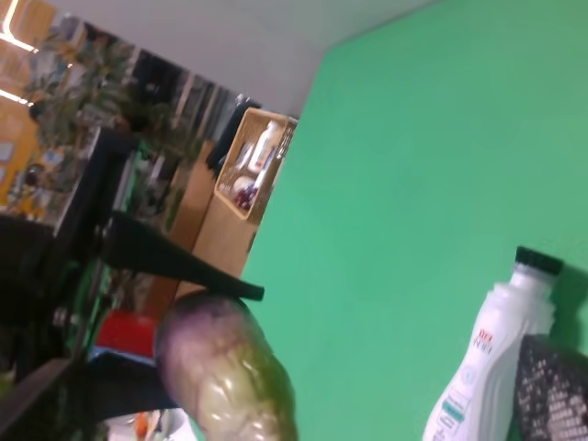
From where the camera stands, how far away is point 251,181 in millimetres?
1426

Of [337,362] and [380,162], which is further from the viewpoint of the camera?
[380,162]

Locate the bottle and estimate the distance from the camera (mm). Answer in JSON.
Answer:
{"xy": [487, 368], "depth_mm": 323}

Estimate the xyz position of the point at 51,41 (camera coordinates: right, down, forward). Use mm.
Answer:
(-1387, -1060, 3237)

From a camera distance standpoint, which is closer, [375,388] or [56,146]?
[375,388]

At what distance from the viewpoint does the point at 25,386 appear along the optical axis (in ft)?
0.325

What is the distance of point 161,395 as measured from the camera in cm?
24.5

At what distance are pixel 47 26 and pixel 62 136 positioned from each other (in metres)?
0.633

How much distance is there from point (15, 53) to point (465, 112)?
334.4 centimetres

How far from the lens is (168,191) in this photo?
3.602 m

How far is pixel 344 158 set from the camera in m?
0.652

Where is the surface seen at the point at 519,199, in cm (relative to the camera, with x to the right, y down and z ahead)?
(16.2, -1.8, 39.8)

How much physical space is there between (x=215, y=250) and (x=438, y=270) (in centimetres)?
253.4

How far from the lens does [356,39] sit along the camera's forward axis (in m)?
0.746

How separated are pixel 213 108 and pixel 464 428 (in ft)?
11.349

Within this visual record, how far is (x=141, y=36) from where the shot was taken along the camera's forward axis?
1.044m

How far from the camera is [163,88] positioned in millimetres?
3510

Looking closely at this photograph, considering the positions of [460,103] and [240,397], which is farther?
[460,103]

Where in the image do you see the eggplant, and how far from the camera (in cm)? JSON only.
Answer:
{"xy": [231, 368], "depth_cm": 15.3}
